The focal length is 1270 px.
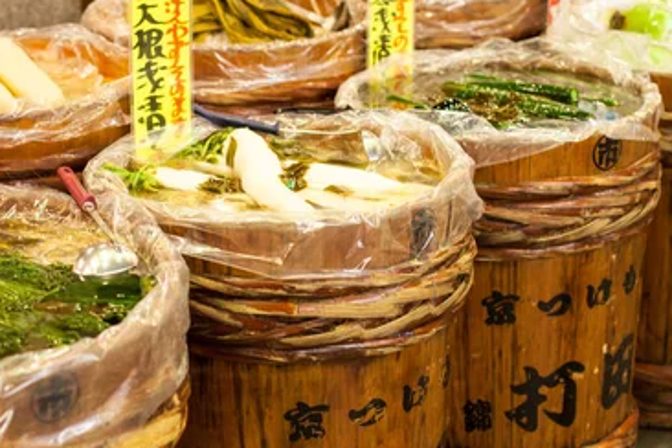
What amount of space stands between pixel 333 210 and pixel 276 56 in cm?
103

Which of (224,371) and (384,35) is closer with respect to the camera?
(224,371)

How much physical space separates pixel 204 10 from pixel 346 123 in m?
1.07

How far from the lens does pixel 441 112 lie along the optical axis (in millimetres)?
2792

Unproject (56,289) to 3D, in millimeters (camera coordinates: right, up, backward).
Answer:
(-438, -102, -1977)

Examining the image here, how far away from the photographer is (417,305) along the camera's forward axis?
2.24 meters

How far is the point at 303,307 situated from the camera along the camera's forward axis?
2.14 meters

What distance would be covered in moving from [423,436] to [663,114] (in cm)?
120

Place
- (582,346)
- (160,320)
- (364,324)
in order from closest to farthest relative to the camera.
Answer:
1. (160,320)
2. (364,324)
3. (582,346)

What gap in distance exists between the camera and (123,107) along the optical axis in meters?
2.87

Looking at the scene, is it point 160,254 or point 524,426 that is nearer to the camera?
point 160,254

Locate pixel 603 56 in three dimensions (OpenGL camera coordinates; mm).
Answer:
(688, 433, -3304)

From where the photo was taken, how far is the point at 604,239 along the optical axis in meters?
2.77

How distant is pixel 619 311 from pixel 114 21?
1.58 metres

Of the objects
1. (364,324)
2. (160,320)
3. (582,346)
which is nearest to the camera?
(160,320)

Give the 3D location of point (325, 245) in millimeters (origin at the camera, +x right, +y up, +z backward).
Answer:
(-17, -35, -2130)

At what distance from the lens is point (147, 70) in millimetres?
2586

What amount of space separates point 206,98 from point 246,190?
2.69ft

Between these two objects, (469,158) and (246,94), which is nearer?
(469,158)

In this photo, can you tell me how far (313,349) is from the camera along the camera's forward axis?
85.9 inches

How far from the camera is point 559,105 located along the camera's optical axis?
2.91 m

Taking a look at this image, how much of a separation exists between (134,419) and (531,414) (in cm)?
130

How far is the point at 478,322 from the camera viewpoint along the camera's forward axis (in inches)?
109
